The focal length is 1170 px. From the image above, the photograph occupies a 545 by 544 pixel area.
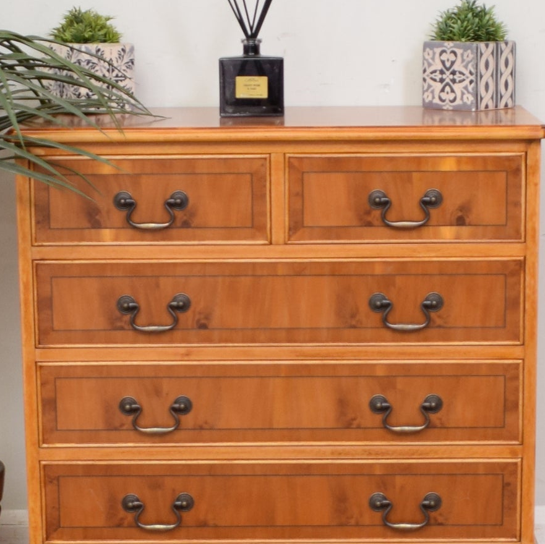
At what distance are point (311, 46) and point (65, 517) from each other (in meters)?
1.13

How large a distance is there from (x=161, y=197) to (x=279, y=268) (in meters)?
0.26

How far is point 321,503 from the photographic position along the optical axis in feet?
7.35

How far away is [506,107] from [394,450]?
741 millimetres

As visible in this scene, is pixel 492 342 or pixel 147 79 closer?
pixel 492 342

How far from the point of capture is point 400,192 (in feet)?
7.06

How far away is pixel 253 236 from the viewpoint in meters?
2.17

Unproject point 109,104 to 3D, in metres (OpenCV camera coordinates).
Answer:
(-0.31, -0.32, 2.22)

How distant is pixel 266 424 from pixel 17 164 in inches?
26.4

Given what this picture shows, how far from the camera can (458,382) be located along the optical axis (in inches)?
86.6

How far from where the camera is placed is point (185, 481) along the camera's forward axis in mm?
2238

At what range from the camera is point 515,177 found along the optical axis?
2.14 m

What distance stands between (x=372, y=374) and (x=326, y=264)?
0.74 feet

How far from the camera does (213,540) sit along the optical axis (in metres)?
2.26

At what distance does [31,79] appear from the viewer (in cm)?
220

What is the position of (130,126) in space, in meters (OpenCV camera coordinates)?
(-0.26, -0.27, 2.18)

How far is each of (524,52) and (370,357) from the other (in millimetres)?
817

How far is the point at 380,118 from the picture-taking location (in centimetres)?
230

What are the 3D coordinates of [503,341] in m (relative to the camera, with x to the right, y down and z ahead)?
(0.43, 0.13, 2.19)
